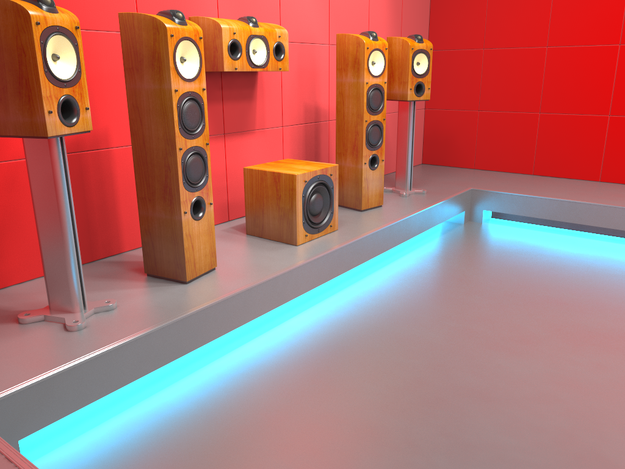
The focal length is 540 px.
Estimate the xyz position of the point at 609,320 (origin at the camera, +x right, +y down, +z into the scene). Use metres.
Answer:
(1.33, 0.39, 2.42)

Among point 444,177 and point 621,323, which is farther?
point 444,177

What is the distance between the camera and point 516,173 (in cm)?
454

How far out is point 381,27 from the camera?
409 centimetres

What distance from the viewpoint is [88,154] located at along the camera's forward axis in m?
2.37

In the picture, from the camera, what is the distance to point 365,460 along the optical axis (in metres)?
1.56

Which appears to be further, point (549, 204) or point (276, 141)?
point (549, 204)

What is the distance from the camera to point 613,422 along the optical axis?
5.66 ft

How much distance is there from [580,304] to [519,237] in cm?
111

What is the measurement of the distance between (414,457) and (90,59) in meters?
2.01

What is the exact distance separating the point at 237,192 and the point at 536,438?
81.2 inches

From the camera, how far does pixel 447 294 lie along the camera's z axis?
272 centimetres

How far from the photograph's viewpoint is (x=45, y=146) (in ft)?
5.69

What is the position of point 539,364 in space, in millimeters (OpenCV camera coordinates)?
(868, 497, 2066)

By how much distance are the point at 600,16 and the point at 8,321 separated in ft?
13.8

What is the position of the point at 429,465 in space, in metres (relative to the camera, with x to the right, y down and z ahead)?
(0.33, 0.66, 1.54)

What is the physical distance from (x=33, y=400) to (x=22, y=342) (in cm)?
29

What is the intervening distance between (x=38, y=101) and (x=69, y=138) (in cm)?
71

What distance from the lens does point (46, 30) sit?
1594mm

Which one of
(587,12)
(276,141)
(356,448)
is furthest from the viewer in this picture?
(587,12)

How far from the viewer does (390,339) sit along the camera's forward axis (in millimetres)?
2273

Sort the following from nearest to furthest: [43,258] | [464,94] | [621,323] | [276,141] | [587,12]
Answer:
[43,258] → [621,323] → [276,141] → [587,12] → [464,94]

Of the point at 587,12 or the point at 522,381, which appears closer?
the point at 522,381
